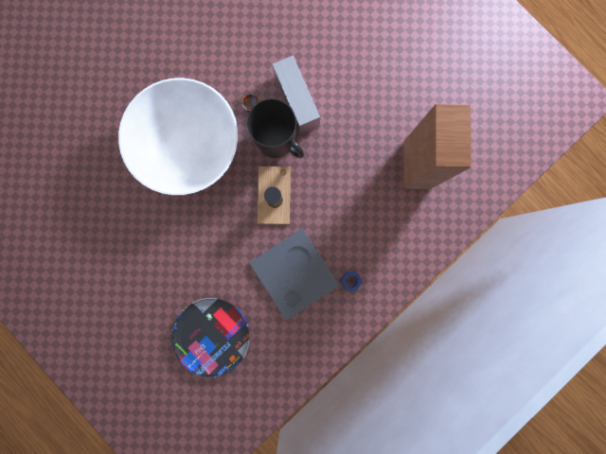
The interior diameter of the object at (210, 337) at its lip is 0.133 meters.
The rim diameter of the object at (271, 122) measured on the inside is 0.077 meters.
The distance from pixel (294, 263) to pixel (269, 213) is 0.100 meters.
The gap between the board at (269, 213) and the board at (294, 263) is 0.018 meters.
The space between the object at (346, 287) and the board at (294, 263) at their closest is 0.006 meters.
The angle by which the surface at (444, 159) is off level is 0 deg.
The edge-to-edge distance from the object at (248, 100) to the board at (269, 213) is 0.102 meters.
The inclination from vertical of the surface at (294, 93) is 90 deg.
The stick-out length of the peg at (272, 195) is 0.062 meters.
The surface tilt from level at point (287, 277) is 0 deg.
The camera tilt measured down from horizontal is 86 deg.
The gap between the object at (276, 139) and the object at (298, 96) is 0.007 meters.
